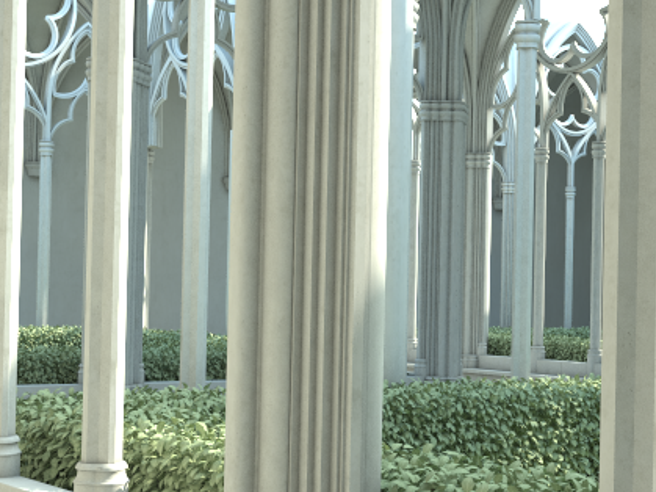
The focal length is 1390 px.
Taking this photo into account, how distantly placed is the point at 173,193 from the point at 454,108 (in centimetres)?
1329

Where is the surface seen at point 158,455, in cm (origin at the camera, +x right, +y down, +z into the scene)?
(-86, 106, 706)

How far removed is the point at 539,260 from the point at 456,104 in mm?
5922

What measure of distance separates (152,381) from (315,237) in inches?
432

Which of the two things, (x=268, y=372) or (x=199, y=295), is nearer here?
(x=268, y=372)

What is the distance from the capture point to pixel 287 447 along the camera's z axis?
5.07 meters

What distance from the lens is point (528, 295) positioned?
480 inches

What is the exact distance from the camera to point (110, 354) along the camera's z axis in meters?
6.57

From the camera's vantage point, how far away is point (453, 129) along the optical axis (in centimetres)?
1755

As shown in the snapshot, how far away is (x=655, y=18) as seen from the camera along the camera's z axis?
12.8 feet

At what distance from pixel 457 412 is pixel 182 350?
2101mm

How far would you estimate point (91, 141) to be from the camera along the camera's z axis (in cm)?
664

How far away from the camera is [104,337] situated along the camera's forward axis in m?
6.59

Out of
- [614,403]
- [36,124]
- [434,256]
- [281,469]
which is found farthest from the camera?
[36,124]

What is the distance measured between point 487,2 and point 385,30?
60.9 ft

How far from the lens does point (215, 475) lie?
251 inches

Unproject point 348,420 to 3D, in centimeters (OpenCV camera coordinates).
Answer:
(7, 63, 501)

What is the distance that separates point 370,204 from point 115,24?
6.81 ft

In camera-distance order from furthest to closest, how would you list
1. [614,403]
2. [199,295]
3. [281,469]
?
1. [199,295]
2. [281,469]
3. [614,403]

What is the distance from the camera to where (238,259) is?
201 inches

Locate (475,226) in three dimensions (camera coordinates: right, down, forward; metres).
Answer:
(2.55, -0.34, 23.97)

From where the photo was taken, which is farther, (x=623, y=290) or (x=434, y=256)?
(x=434, y=256)
